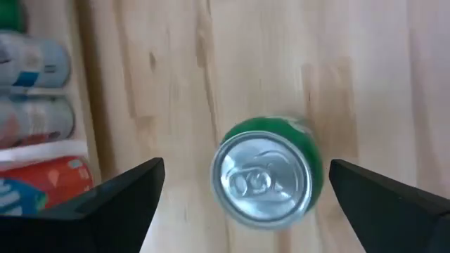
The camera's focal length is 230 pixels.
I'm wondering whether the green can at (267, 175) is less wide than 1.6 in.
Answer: No
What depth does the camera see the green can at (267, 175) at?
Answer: 4.6 in
